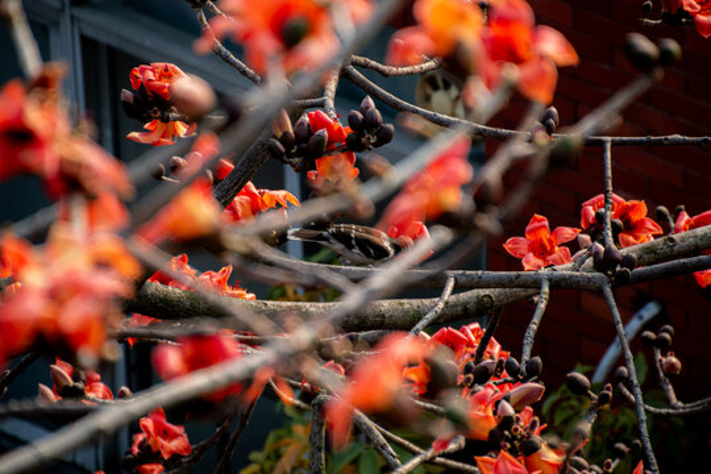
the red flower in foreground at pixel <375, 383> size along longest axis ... 0.11 meters
